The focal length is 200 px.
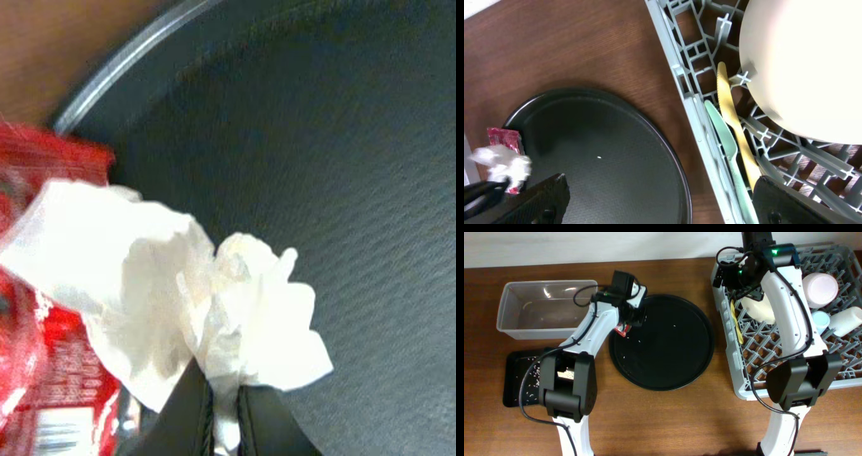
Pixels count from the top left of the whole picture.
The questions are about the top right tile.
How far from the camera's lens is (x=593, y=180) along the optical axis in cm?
33.3

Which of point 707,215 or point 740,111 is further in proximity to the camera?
point 707,215

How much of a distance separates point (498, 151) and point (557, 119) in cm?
9.4

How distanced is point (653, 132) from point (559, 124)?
165 millimetres

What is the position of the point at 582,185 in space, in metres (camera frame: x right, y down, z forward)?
(-0.133, 0.125, 0.339)

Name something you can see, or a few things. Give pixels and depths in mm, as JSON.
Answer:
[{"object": "yellow utensil", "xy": [734, 118], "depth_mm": 248}, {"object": "cream bowl", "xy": [806, 62], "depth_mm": 158}, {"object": "pale blue utensil", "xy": [727, 142], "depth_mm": 249}]

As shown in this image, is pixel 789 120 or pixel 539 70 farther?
pixel 539 70

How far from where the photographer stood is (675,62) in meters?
0.185

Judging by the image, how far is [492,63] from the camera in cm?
36.4

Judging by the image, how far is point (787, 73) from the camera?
0.166m

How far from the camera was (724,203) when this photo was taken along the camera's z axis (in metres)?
0.187

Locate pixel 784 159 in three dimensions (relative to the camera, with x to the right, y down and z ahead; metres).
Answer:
(0.155, 0.061, 0.252)

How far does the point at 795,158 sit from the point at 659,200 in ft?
0.642

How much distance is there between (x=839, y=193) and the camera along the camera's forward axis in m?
0.244

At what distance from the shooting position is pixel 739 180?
0.823 ft

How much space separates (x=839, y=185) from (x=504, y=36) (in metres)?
0.552

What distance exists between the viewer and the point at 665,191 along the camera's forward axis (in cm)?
30.5

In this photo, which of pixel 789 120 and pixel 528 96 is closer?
pixel 789 120
